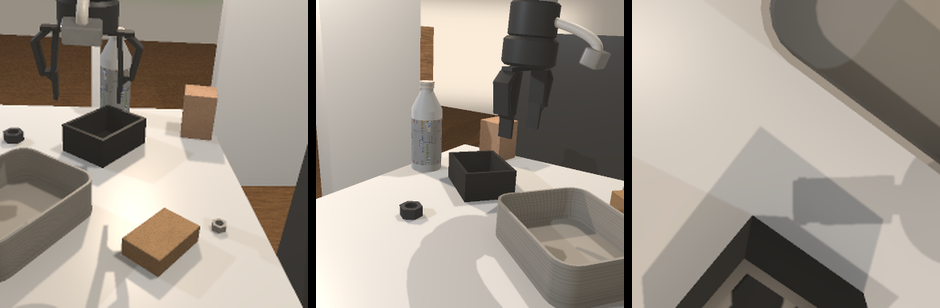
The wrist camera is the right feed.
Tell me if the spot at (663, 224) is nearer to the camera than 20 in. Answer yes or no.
Yes
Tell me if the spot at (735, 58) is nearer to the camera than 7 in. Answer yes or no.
No
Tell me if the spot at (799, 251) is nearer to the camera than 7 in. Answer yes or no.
No
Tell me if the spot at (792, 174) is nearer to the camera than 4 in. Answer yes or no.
No
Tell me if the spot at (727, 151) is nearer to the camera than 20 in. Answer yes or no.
Yes
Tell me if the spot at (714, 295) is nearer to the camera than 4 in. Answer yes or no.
No
